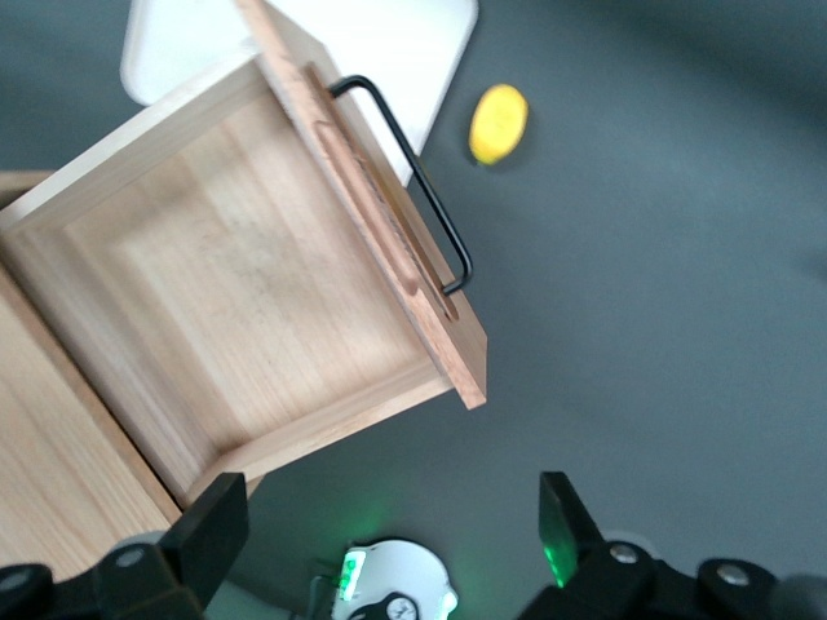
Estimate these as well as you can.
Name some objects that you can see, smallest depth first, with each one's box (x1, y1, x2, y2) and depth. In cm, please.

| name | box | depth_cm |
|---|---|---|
| wooden drawer cabinet | [0, 270, 180, 579] | 35.1 |
| wooden drawer cabinet | [0, 1, 486, 505] | 39.5 |
| yellow lemon | [469, 84, 529, 165] | 53.9 |
| white tray | [121, 0, 478, 185] | 56.3 |

